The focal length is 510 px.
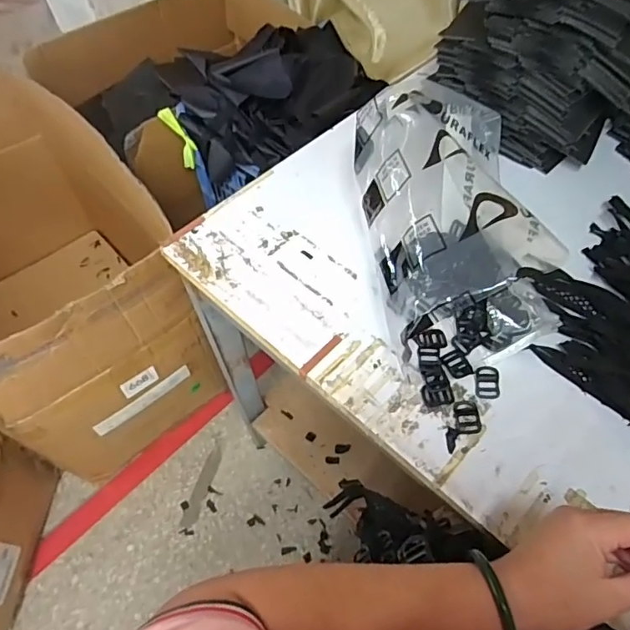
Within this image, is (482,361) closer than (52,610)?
Yes

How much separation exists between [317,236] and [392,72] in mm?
653

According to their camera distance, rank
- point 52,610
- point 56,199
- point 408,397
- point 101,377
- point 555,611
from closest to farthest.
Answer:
point 555,611
point 408,397
point 101,377
point 52,610
point 56,199

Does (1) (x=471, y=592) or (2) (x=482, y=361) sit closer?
(1) (x=471, y=592)

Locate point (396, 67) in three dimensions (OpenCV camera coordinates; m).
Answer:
(0.186, -0.559, 1.117)

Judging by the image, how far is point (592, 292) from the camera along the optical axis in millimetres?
604

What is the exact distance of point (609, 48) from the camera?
1.888 ft

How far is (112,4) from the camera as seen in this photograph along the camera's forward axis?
6.082ft

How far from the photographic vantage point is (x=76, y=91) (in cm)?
129.6

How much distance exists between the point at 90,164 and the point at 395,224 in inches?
43.64

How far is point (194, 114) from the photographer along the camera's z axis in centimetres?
100.0

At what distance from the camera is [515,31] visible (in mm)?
617

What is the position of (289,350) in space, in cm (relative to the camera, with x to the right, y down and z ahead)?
(-2.7, 4.1, 60.3)

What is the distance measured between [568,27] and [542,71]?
2.34 inches

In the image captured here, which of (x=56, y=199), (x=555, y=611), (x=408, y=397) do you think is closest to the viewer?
(x=555, y=611)

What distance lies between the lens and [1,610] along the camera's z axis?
1.053 metres

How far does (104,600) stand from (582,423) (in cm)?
105.9

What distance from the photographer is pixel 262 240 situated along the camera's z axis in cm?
68.8

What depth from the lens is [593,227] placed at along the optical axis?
0.679 metres

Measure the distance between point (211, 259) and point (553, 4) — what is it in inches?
20.55

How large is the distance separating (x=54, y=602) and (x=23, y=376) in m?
0.559

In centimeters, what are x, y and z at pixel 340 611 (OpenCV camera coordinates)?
(1.8, 18.8, 33.2)

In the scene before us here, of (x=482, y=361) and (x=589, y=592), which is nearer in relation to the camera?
(x=589, y=592)
